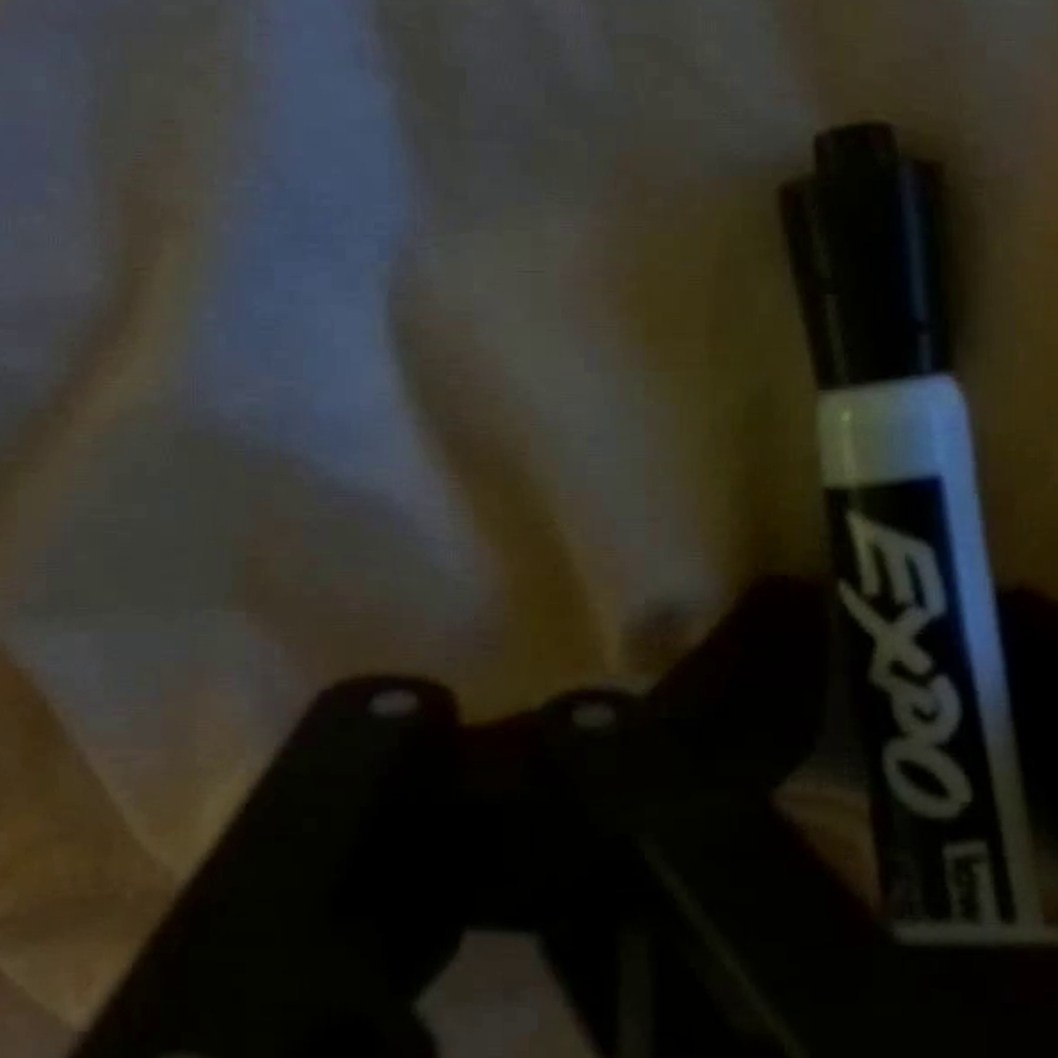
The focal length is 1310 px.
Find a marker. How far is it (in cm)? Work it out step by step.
Position in the image: (918, 627)
Opposite edges: (833, 547), (981, 526)
Size in pixels = sqrt((981 - 833)^2 + (547 - 526)^2) = 149 px
Actual size ≈ 1.5 cm
Depth = focal length * actual size / size in pixels = 1310 * 1.5 / 149 = 13.2 cm
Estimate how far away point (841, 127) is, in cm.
13.3
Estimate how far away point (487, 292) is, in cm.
14.5
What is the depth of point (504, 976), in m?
0.155
